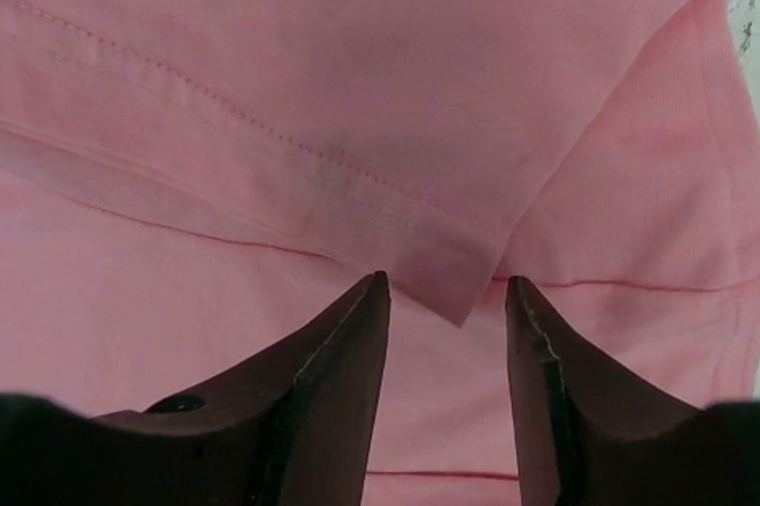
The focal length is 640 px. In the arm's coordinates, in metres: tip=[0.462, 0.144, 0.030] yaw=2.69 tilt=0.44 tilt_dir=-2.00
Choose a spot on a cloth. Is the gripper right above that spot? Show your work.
Cloth: pixel (229, 109)
Spot straight below the gripper: (448, 265)
Offset right in the image ≈ -0.047 m
Offset up in the image ≈ 0.040 m
Image right, in the arm's axes = (cos(yaw), sin(yaw)) = (cos(2.69), sin(2.69)) = (-0.900, 0.436)
Image up, in the arm's axes = (-sin(yaw), cos(yaw)) = (-0.436, -0.900)
Move = offset right · image right + offset up · image up = -0.047 · (-0.900, 0.436) + 0.040 · (-0.436, -0.900) = (0.025, -0.056) m
New position = tip + move = (0.462, 0.144) + (0.025, -0.056) = (0.487, 0.088) m
Length of the move = √(0.025² + (-0.056)²) = 0.061 m
Lined up (within 0.02 m)? 0.061 ≥ 0.02, so no
